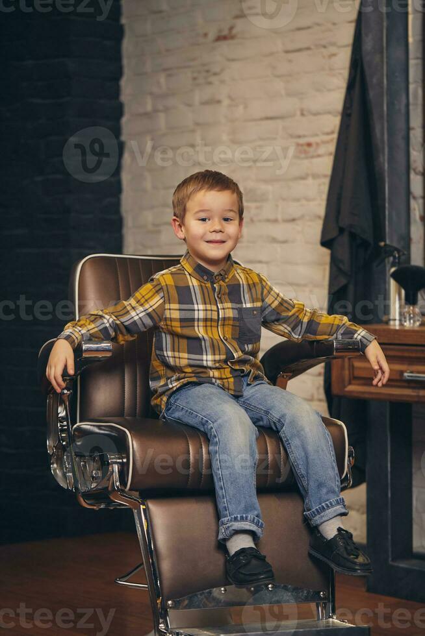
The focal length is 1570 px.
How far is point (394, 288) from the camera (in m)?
3.844
